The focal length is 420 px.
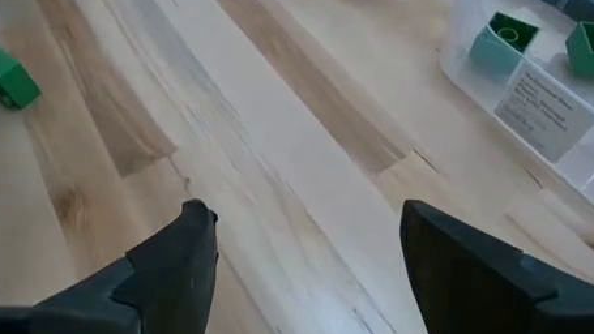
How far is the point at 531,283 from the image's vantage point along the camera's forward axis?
68 millimetres

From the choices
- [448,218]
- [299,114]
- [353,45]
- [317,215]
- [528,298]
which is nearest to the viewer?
[528,298]

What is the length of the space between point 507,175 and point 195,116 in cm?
20.7

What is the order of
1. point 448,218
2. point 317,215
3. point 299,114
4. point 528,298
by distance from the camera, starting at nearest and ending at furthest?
point 528,298, point 448,218, point 317,215, point 299,114

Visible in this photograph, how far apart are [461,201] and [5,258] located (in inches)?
10.69

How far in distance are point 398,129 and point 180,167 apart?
5.77 inches

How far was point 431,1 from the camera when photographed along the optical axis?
0.354 metres

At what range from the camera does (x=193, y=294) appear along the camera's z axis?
82 mm

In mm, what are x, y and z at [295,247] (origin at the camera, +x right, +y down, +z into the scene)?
(-1, 46, 245)

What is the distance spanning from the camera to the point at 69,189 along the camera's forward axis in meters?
0.260

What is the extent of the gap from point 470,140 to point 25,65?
0.334m

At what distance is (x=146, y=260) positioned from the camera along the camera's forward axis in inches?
2.84

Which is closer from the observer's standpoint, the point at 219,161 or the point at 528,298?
the point at 528,298

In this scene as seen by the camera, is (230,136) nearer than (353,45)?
Yes

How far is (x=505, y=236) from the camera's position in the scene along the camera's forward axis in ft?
0.826

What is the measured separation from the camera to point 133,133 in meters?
0.283

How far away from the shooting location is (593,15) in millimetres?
329

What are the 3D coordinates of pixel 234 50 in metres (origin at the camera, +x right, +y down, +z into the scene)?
(-0.049, -0.091, 0.325)

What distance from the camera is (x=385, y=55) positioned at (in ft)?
1.061

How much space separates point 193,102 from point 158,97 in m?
0.027

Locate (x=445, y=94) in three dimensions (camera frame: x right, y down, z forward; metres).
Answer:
(0.104, -0.051, 0.304)

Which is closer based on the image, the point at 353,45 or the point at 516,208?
the point at 516,208

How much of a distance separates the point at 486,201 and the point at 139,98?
0.242m
